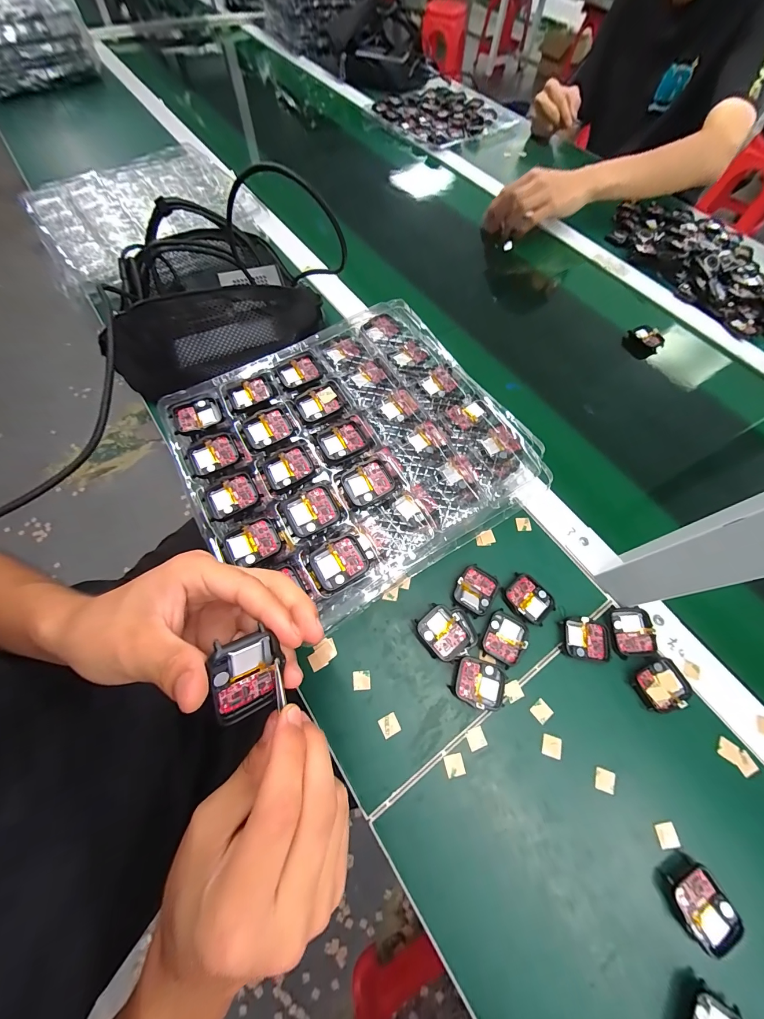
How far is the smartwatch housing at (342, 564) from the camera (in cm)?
28.2
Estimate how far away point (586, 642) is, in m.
0.318
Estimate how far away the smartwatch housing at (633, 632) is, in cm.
32.6
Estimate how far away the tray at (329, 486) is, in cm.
32.9
